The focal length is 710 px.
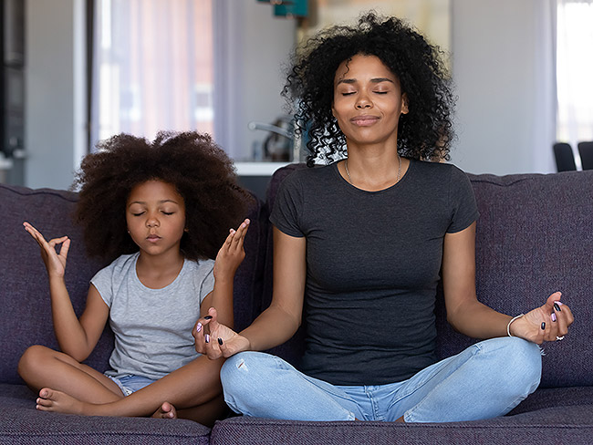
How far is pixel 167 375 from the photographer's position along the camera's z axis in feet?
5.40

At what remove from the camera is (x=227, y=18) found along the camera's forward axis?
5660 millimetres

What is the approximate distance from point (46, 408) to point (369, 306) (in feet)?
2.40

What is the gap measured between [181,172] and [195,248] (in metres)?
0.20

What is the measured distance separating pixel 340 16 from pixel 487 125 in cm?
136

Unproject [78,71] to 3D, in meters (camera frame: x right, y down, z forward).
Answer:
(-1.59, -1.10, 5.21)

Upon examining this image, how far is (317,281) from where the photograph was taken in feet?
5.41

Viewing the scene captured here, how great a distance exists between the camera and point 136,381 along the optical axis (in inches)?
68.7

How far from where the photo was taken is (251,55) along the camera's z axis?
19.0 ft

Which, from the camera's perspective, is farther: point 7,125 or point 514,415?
point 7,125

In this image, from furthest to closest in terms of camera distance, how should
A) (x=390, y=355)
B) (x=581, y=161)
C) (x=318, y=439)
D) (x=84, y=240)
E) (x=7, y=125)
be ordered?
(x=7, y=125)
(x=581, y=161)
(x=84, y=240)
(x=390, y=355)
(x=318, y=439)

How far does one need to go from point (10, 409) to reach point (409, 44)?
3.89ft

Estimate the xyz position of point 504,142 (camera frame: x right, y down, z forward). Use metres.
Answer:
(1.52, -0.58, 5.22)

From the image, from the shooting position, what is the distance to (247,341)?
1.43 m

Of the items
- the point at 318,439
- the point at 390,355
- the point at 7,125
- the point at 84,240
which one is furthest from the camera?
the point at 7,125

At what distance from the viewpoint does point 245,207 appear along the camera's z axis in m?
1.89

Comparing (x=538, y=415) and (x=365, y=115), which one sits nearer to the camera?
(x=538, y=415)

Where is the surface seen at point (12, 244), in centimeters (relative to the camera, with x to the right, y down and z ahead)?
(-74, 6, 185)

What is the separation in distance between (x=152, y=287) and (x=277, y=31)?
4338 mm

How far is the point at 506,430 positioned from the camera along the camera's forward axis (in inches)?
49.2

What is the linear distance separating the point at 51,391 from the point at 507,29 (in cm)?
451

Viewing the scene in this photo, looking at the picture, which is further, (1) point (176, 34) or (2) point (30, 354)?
(1) point (176, 34)

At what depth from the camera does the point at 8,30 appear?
16.5 ft
